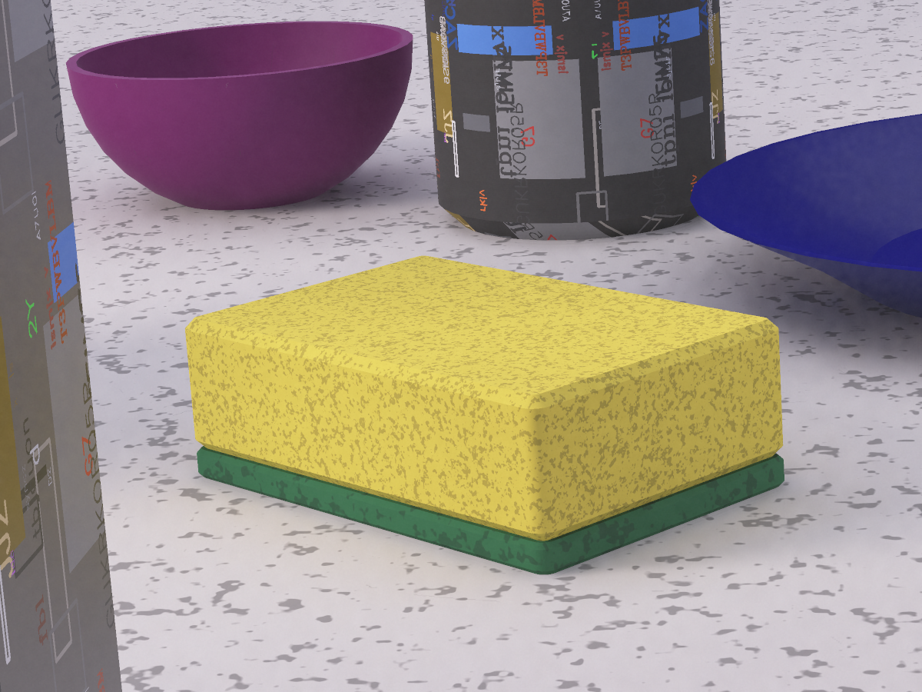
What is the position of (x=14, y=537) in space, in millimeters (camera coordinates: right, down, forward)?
(-53, 23, 340)

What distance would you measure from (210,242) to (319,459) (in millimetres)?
251

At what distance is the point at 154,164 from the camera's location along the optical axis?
2.648ft

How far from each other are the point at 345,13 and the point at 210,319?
0.649 metres

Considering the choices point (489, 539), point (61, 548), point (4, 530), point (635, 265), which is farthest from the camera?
point (635, 265)

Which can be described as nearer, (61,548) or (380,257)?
(61,548)

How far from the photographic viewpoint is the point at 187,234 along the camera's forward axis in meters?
0.797

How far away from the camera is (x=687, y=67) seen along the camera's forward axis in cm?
75.2

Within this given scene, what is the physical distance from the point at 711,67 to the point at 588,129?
0.042m

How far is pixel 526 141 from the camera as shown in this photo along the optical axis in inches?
29.43

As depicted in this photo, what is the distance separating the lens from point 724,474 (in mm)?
533

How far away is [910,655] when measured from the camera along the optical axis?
45.5 centimetres

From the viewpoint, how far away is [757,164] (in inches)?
28.78

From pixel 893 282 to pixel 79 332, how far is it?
0.962ft

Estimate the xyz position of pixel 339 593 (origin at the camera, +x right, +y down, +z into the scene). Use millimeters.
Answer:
(-21, 44, 501)

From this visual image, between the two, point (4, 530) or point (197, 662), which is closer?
point (4, 530)

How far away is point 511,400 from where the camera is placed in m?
0.498
